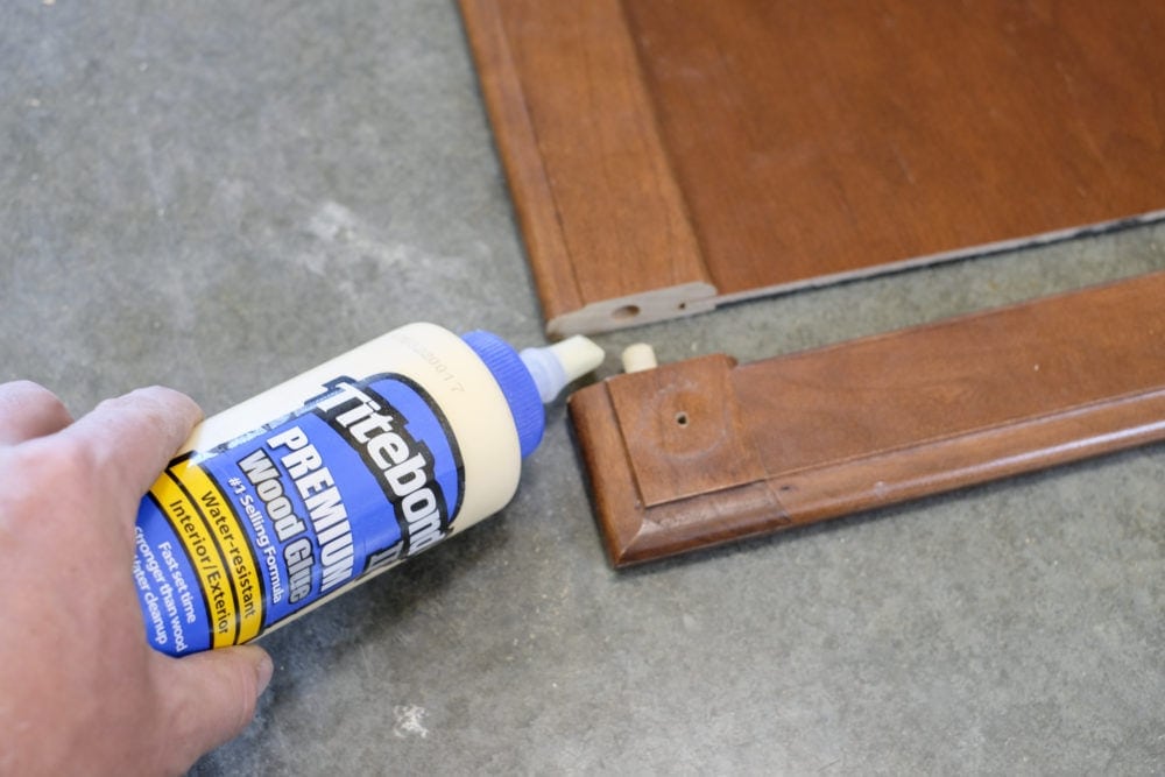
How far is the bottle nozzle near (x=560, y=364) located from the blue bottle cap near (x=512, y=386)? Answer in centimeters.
3.5 cm

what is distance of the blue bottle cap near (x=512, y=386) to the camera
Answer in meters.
0.548 m

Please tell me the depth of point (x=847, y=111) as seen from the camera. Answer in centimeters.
64.8 cm

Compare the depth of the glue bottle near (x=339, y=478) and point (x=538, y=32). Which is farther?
point (x=538, y=32)

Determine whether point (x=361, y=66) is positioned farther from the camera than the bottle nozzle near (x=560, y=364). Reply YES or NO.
YES

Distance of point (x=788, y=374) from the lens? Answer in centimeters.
59.4 cm

